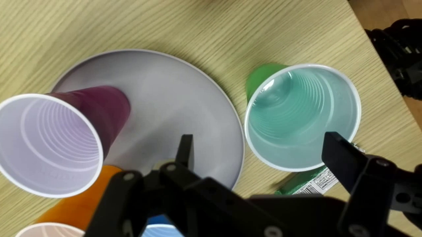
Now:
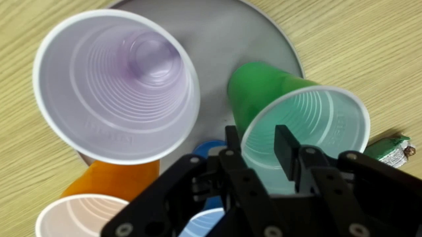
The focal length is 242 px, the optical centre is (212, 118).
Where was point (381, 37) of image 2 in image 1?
[296, 54]
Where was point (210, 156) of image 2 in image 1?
on the gripper
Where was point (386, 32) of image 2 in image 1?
[299, 49]
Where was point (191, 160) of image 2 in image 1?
on the gripper
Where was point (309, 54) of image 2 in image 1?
[235, 78]
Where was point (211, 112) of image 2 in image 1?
[162, 138]
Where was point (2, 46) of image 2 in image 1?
out of view
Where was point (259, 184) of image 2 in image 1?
on the gripper
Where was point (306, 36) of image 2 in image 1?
[227, 64]
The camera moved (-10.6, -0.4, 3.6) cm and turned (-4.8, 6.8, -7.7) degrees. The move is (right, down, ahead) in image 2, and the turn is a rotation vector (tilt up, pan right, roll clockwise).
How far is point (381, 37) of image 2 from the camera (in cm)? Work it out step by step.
Match in image 1: (296, 54)
Lens distortion: small
Corrected for the turn = (296, 54) rotated by (4.8, -6.8, 7.7) degrees = (276, 44)
Shift in x = 276 - 381 = -105 px
Pixels from centre = 276 - 212 = 64 px
Depth = (focal length * move right - pixels from centre * move ahead) / shift = (242 * (-10.6) - 64 * 3.6) / (-105) = (-2565.2 - 230.4) / (-105) = -2795.6 / (-105) = 26.6 cm
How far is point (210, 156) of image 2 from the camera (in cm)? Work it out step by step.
Match in image 1: it moves with the camera, so can't triangulate
Estimated depth ~ 13.4 cm
